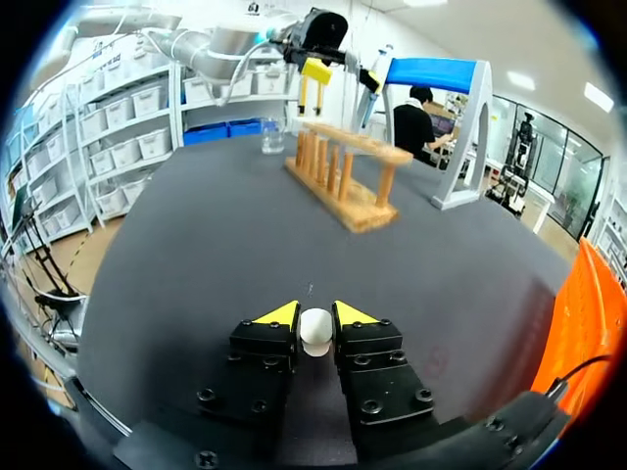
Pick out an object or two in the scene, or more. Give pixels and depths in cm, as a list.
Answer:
- stopper (315,332): 9.3 cm

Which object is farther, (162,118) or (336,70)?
(336,70)

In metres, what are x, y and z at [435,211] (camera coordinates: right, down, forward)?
(0.178, -0.025, 0.275)

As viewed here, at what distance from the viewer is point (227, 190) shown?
29.7 centimetres

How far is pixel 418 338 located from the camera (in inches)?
4.71

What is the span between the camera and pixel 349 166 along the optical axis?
221 millimetres

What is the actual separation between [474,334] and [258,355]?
0.160 metres

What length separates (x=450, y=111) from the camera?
124.72 inches

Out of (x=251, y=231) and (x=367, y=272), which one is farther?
(x=251, y=231)

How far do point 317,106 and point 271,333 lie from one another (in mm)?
2220

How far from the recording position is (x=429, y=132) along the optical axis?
1.402m

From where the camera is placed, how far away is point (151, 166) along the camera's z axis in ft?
5.281

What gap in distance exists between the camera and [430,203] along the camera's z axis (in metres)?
0.299

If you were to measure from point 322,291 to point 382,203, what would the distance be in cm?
13.1

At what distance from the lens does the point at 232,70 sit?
312 millimetres

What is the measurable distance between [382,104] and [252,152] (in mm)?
2952

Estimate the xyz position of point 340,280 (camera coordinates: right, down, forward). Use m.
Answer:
(0.019, 0.043, 0.166)

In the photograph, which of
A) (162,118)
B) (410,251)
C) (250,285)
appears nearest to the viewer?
(250,285)
